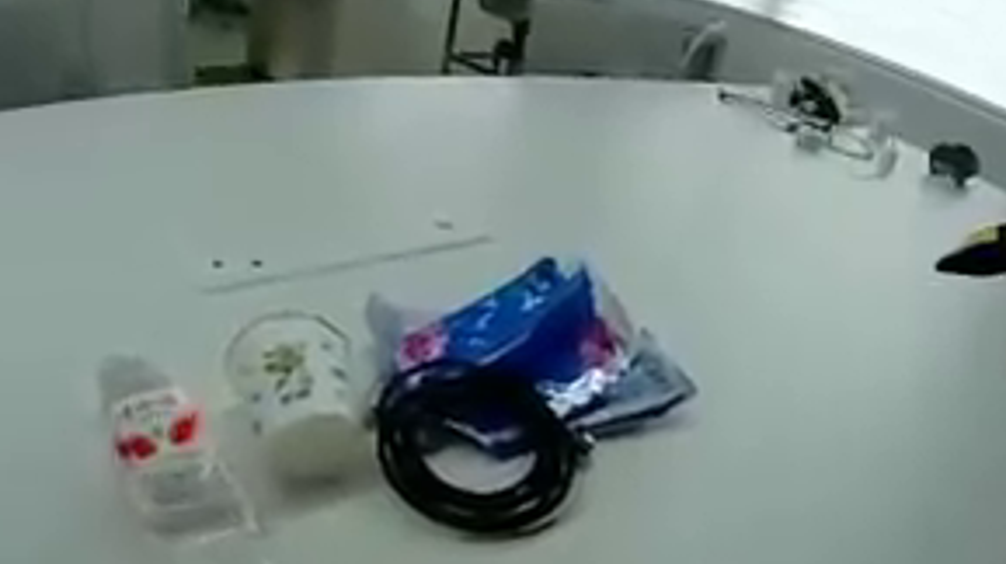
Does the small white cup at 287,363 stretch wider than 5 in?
No.
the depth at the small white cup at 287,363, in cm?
38.7
